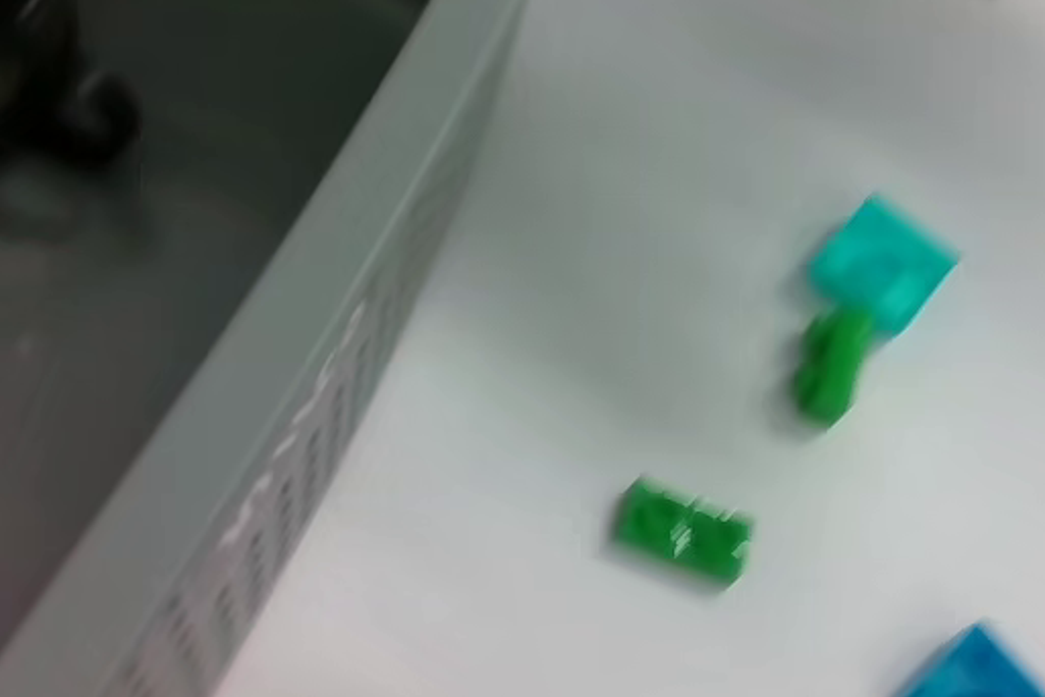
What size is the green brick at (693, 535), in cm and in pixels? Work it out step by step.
Real span ~ 3.3 cm
Edges: (620, 508), (746, 555)
Apparent span = sqrt((746 - 620)**2 + (555 - 508)**2) = 134 px
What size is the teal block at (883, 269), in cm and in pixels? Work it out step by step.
Real span ~ 3.1 cm
Edges: (836, 234), (925, 301)
Apparent span = sqrt((925 - 836)**2 + (301 - 234)**2) = 111 px
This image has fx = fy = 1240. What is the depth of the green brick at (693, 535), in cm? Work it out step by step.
Depth = focal length * real span / apparent span = 1240 * 3.3 / 134 = 30.5 cm
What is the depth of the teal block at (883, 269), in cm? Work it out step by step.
Depth = focal length * real span / apparent span = 1240 * 3.1 / 111 = 34.6 cm
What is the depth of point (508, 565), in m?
0.294
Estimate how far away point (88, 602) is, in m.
0.125
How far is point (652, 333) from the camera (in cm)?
33.2
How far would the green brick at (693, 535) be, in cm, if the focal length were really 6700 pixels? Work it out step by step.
Depth = focal length * real span / apparent span = 6700 * 3.3 / 134 = 165.0 cm
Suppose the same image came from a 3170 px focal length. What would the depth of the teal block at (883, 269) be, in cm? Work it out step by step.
Depth = focal length * real span / apparent span = 3170 * 3.1 / 111 = 88.5 cm
